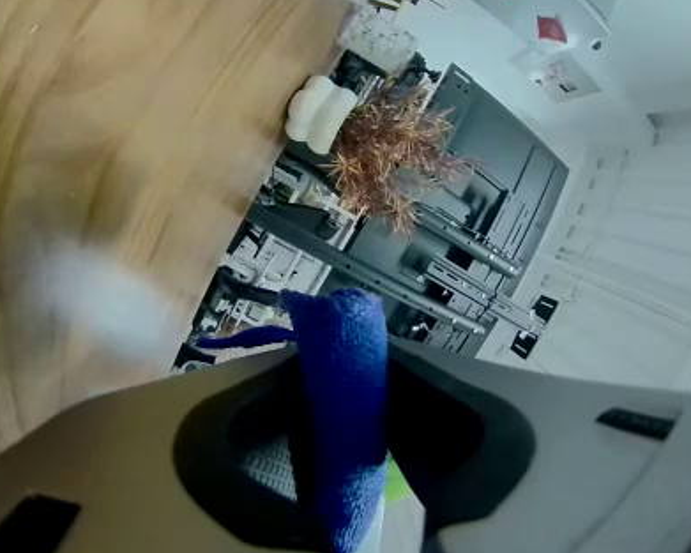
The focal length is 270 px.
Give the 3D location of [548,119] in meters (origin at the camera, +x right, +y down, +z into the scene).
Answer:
(1.897, -1.340, 1.796)

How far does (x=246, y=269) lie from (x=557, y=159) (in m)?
3.33

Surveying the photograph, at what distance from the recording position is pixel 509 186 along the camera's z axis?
83.4 cm

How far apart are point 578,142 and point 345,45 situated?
295.3cm

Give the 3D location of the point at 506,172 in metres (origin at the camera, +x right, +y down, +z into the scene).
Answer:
(0.584, -0.351, 0.817)

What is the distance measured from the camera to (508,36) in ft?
4.11

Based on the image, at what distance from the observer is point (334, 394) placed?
0.275 ft

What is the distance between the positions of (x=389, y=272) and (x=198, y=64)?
0.75 m

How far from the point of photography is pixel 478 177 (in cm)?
80.1

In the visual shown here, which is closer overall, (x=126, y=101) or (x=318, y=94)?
(x=126, y=101)

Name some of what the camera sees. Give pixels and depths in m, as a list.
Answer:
- blue cloth (345, 419): 0.084 m

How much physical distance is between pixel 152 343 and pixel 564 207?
10.353 ft

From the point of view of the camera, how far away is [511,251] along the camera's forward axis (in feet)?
2.74

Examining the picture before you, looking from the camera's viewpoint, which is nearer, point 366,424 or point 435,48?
point 366,424

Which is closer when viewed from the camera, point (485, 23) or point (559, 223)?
point (485, 23)

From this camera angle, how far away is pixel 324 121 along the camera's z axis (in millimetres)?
318

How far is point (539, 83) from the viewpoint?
5.019ft

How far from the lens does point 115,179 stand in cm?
11.0
